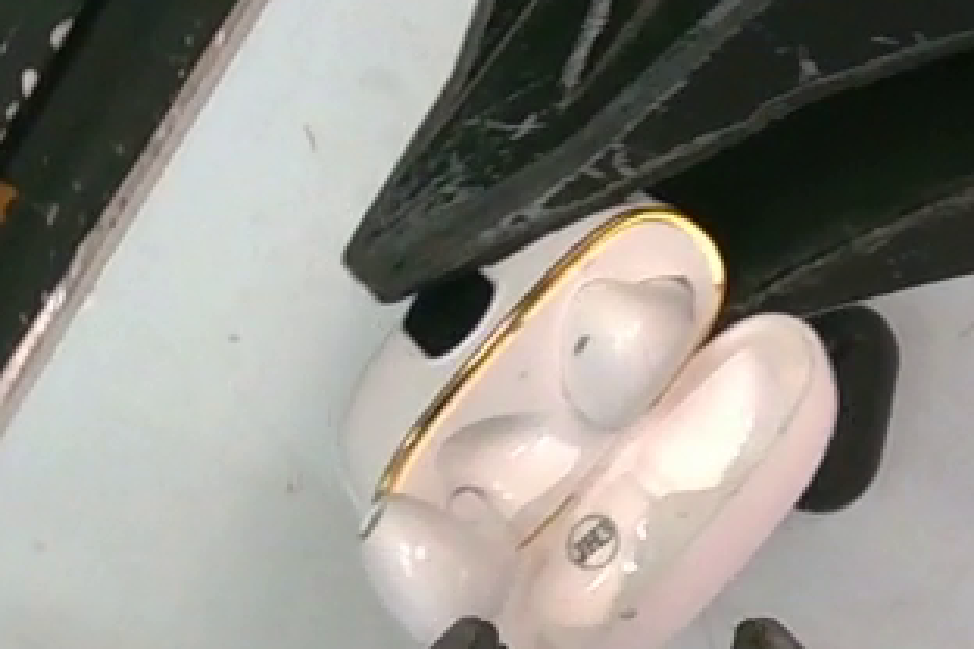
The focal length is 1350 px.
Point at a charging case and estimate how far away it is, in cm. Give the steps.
Location: (582, 444)
Edges: (404, 626), (722, 278)
Apparent span = sqrt((722 - 404)^2 + (626 - 278)^2) = 471 px
True span ≈ 5.6 cm
Distance from the camera = focal length * true span / apparent span = 1350 * 5.6 / 471 = 16.1 cm
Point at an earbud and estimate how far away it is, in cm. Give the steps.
Location: (629, 329)
Edges: (629, 282), (629, 422)
Apparent span = 422 - 282 = 140 px
True span ≈ 1.6 cm
Distance from the camera = focal length * true span / apparent span = 1350 * 1.6 / 140 = 15.4 cm
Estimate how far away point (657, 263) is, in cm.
15.8
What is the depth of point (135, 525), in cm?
35.0
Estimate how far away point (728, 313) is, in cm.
16.7
